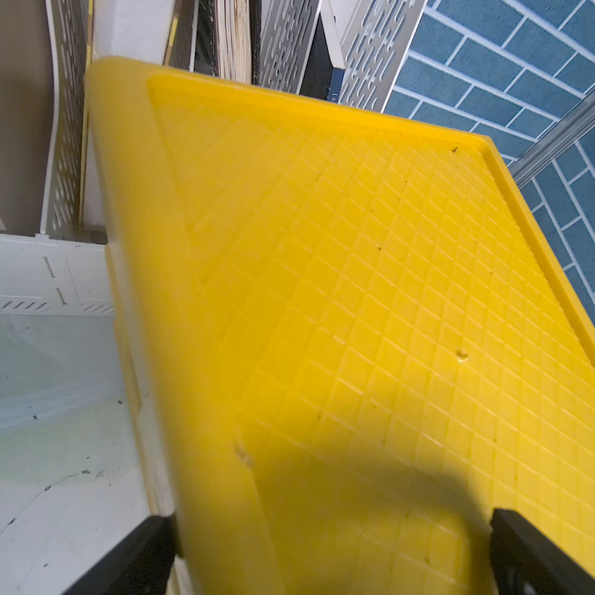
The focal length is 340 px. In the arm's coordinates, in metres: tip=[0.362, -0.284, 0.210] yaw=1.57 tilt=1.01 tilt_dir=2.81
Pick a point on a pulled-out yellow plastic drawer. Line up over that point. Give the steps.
Pulled-out yellow plastic drawer: pixel (376, 382)
Where the gripper would land: (329, 518)
Error right in the picture ≈ 0.004 m
Error up in the picture ≈ 0.032 m
Picture right, in the arm's axes = (cos(yaw), sin(yaw)) = (cos(1.57), sin(1.57)) = (0.001, 1.000)
Picture up, in the arm's axes = (-sin(yaw), cos(yaw)) = (-1.000, 0.001)
Move = error right * picture right + error up * picture up = 0.004 * (0.001, 1.000) + 0.032 * (-1.000, 0.001) = (-0.032, 0.004) m
Goal = tip + move = (0.362, -0.284) + (-0.032, 0.004) = (0.330, -0.280) m
Distance to move = sqrt((-0.032)^2 + 0.004^2) = 0.032 m
Lined up before moving (within 0.02 m)? 0.032 >= 0.02, so no
